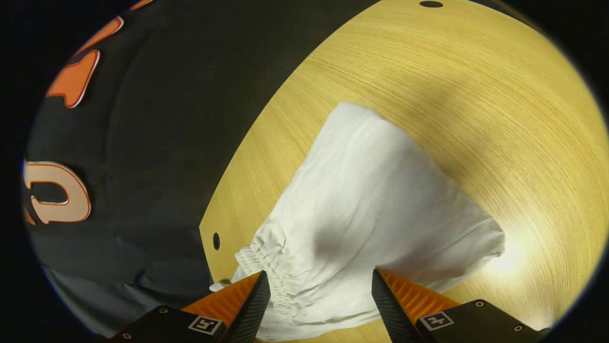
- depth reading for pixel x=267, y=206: 13.9in
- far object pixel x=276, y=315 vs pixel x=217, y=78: pixel x=217, y=78
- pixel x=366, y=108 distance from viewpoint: 8.0in
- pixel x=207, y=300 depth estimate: 3.3in
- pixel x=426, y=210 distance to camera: 5.0in
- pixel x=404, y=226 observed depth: 5.2in
